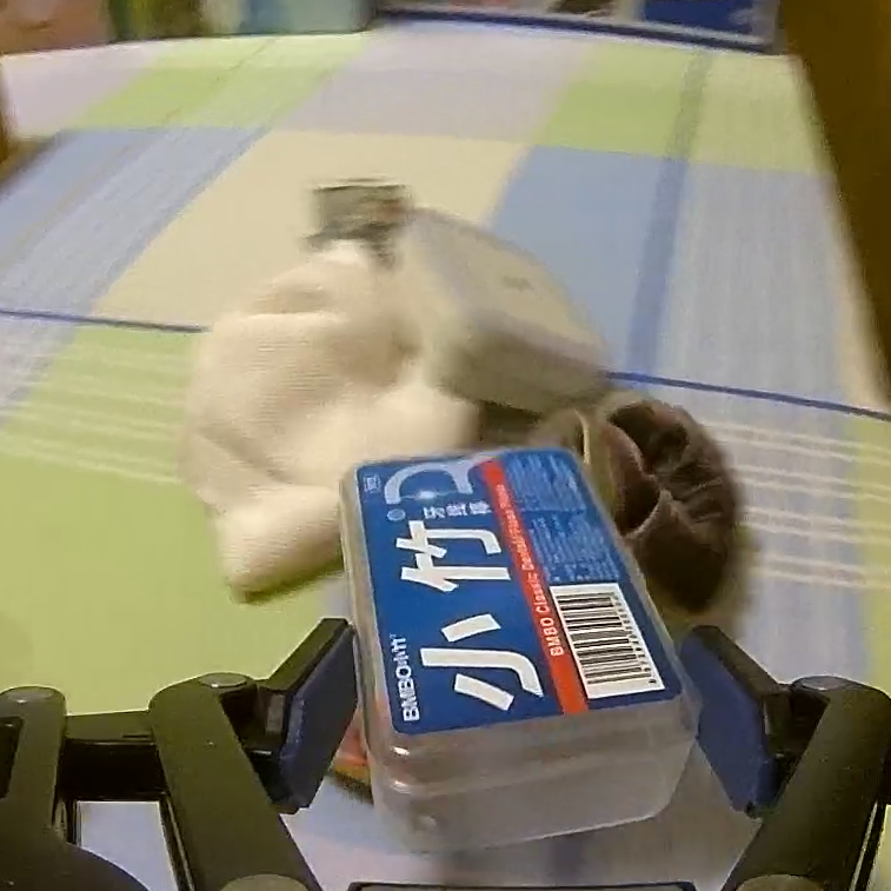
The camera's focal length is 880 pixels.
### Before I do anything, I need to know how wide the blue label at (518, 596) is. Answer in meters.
0.040 meters wide.

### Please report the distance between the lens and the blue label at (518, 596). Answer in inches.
It's about 5.2 inches away.

